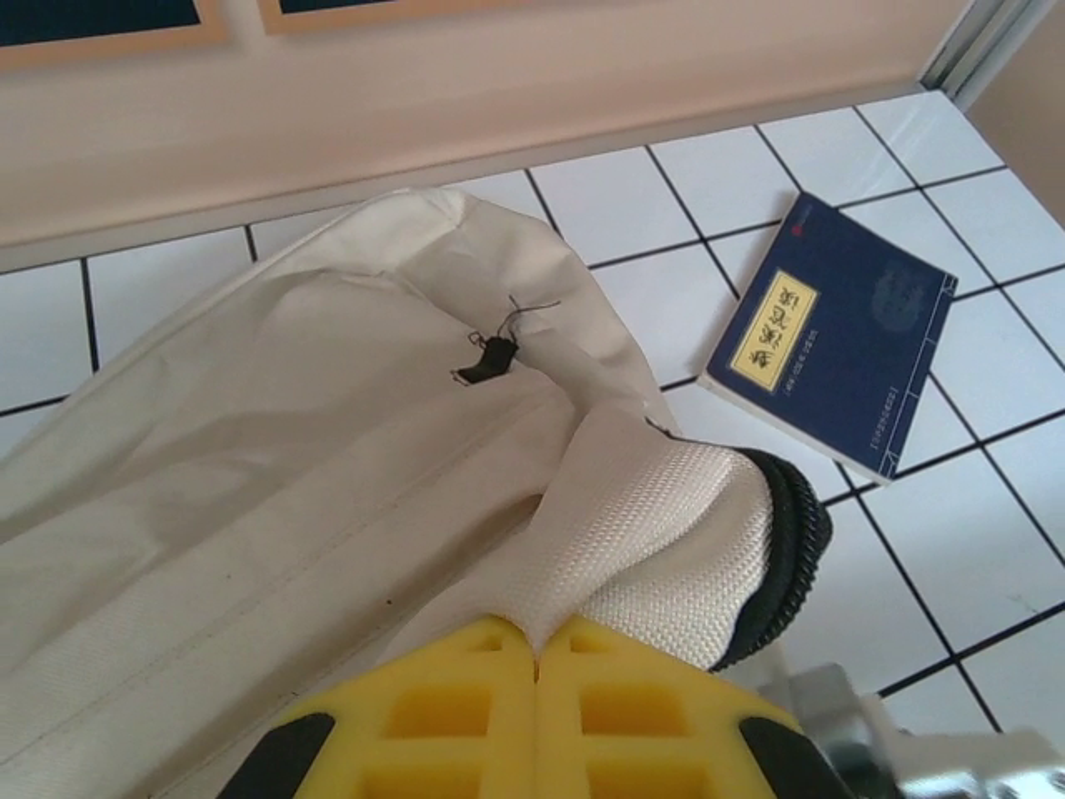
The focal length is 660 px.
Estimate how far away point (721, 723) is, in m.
0.063
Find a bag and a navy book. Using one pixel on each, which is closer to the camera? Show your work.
Bag: pixel (287, 495), depth ≈ 30.1 cm
Navy book: pixel (826, 348), depth ≈ 42.7 cm
Comparison: 30.1 < 42.7
Closer: bag
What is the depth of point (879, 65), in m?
0.578
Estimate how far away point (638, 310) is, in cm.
43.7
